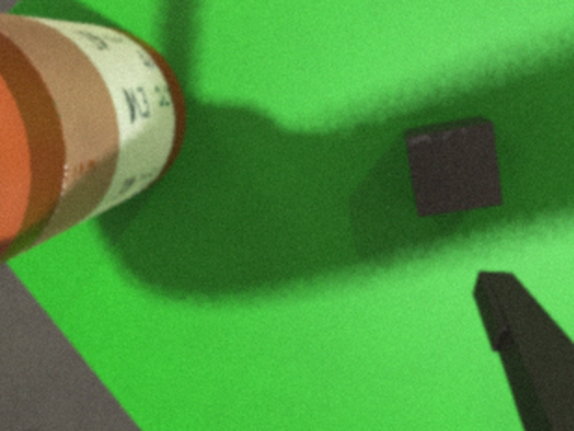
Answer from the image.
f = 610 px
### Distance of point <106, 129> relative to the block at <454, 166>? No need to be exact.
roughly 11 cm

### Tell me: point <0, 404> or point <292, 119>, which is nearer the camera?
point <292, 119>

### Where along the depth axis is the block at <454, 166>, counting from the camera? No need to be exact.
It's roughly 21 cm from the lens.

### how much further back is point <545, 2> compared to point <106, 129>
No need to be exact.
4 cm behind.

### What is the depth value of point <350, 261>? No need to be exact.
Roughly 25 cm from the viewpoint.

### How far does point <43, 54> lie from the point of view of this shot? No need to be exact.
Close to 16 cm.

